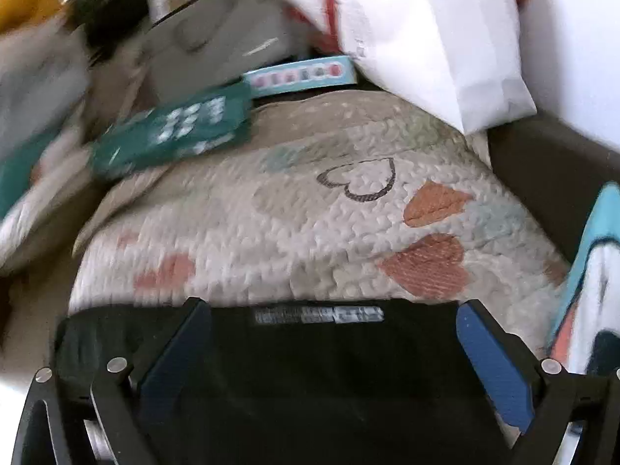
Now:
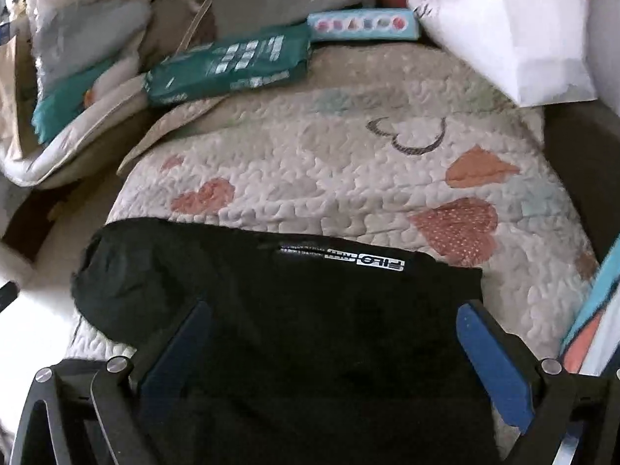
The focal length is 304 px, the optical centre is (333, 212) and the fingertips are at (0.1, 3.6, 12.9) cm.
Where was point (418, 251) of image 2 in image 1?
[393, 297]
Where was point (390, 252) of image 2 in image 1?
[365, 303]
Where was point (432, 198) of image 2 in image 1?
[396, 242]
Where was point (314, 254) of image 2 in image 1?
[291, 319]
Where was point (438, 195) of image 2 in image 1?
[401, 237]
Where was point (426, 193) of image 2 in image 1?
[389, 238]
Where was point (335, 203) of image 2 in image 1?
[301, 263]
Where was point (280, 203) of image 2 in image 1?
[245, 271]
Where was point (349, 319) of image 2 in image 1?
[334, 375]
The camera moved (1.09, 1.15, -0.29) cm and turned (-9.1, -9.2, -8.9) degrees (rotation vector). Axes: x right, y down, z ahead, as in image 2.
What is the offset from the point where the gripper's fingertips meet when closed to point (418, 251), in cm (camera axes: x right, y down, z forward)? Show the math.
Same point in image 1: (393, 297)
Lens distortion: too large to triangulate
Estimated depth ~ 30.5 cm
Right of the camera ~ 8.8 cm
Down from the camera ~ 4.0 cm
From the fingertips = (right, down, depth) - fingertips = (8.8, 4.0, 30.5) - (0.1, 3.6, 12.9) = (8.7, 0.4, 17.6) cm
Between the fingers? no
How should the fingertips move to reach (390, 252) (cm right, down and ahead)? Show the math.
Same point in image 1: (365, 303)
Lens distortion: too large to triangulate
Estimated depth ~ 29.5 cm
Right of the camera = (x - centre x) * depth / focal length = (390 - 333) * 29.5 / 304 = 5.5 cm
Down from the camera = (y - centre y) * depth / focal length = (252 - 212) * 29.5 / 304 = 3.9 cm
From the fingertips = (right, down, depth) - fingertips = (5.5, 3.9, 29.5) - (0.1, 3.6, 12.9) = (5.4, 0.3, 16.6) cm
Between the fingers? no
